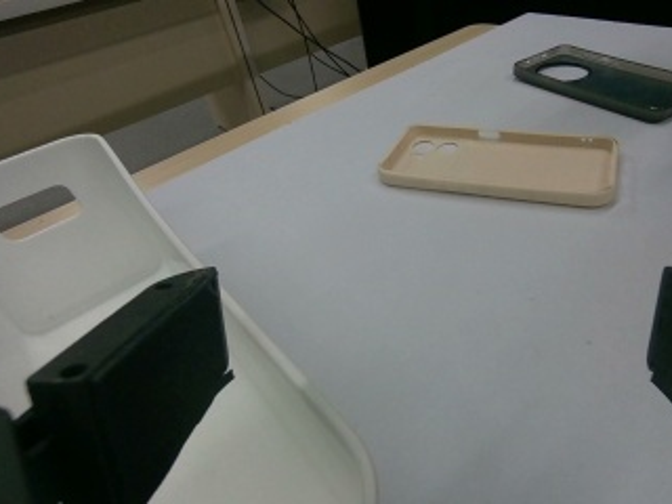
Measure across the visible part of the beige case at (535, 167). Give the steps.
Physical size ≈ 17.0 cm
Edge pixels: (385, 158), (616, 173)
Size in the image = √((616 − 385)² + (173 − 158)²) = 231 px
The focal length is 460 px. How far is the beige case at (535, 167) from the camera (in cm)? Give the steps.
Depth = focal length × physical size / size in the image = 460 × 17.0 / 231 = 33.9 cm
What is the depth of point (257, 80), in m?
1.659
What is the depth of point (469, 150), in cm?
37.5
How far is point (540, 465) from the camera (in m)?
0.180
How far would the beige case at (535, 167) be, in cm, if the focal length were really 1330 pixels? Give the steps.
Depth = focal length × physical size / size in the image = 1330 × 17.0 / 231 = 97.9 cm
